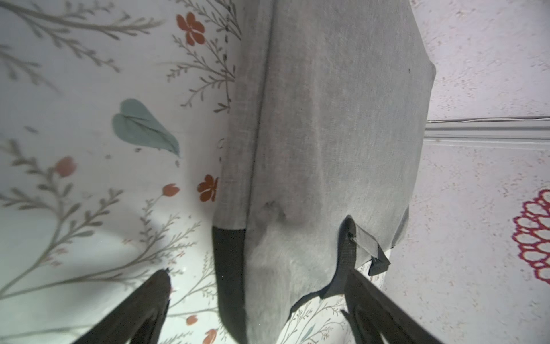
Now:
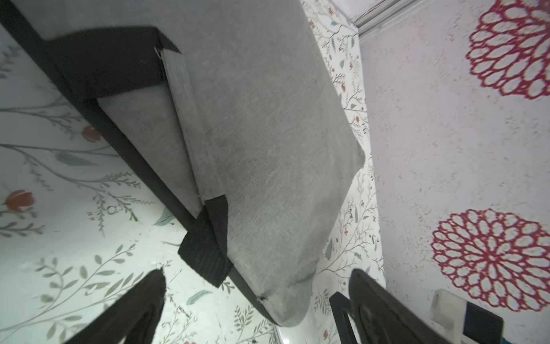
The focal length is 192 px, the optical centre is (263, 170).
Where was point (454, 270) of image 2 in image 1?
out of view
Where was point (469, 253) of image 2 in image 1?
out of view
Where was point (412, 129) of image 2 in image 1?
[434, 255]
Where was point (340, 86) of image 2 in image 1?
hidden
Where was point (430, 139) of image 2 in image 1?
[449, 276]
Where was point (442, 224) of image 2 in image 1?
out of view
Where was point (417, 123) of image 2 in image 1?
[441, 252]
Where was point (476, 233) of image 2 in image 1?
out of view
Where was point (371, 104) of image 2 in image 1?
hidden
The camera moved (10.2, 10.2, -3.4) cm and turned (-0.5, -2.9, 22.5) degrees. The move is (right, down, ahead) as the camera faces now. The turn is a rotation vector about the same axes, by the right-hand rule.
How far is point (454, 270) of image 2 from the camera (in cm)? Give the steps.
Same point in image 1: out of view, so can't triangulate
Depth ≈ 40.8 cm
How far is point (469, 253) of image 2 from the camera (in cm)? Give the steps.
Same point in image 1: out of view, so can't triangulate
Depth ≈ 39.0 cm
